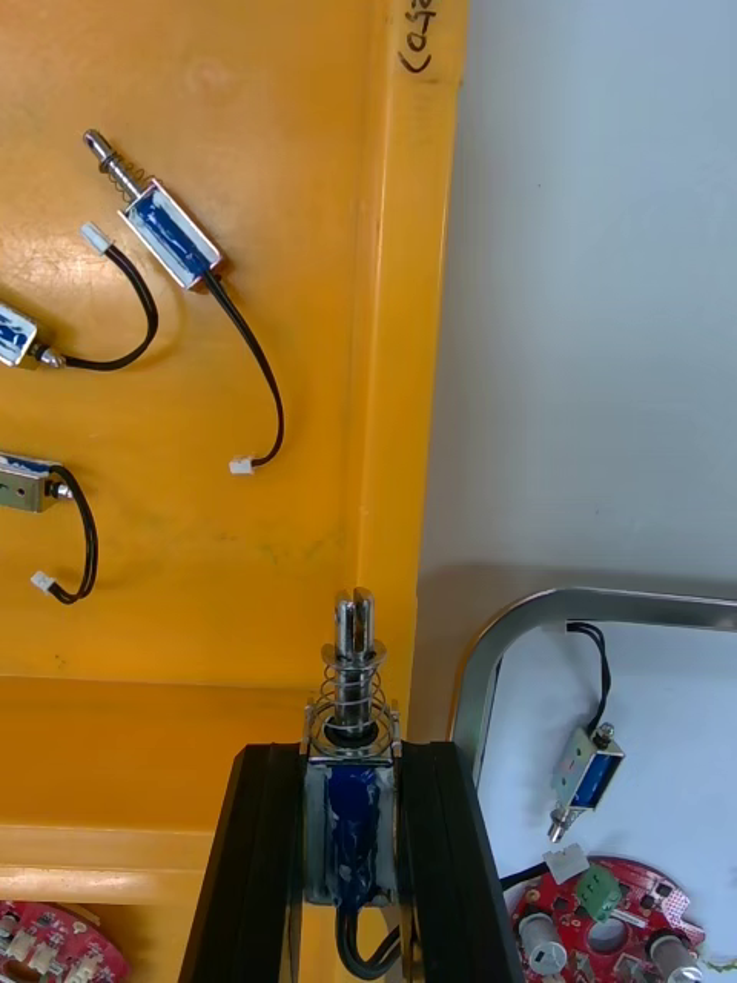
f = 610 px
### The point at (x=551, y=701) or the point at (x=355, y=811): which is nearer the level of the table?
The point at (x=551, y=701)

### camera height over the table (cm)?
21.1 centimeters

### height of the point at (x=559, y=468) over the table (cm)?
0.0 centimeters

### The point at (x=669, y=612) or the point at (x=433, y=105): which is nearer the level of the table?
The point at (x=669, y=612)

